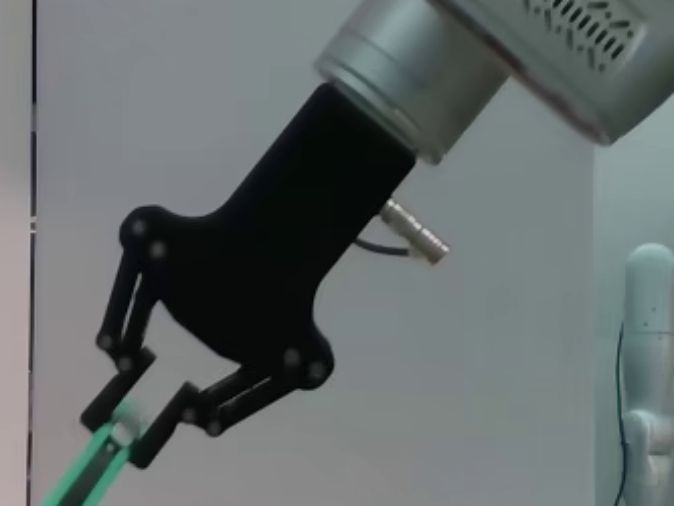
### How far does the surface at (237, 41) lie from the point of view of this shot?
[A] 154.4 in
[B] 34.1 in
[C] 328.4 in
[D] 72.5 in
B

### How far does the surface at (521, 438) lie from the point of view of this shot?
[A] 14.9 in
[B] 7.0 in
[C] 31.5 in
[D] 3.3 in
C

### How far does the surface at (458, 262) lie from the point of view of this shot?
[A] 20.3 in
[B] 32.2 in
B

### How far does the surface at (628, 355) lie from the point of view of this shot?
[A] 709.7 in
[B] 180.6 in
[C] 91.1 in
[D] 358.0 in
C

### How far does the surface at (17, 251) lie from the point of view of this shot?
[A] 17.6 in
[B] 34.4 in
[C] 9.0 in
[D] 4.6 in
B

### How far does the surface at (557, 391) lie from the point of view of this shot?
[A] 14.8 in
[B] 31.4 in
B

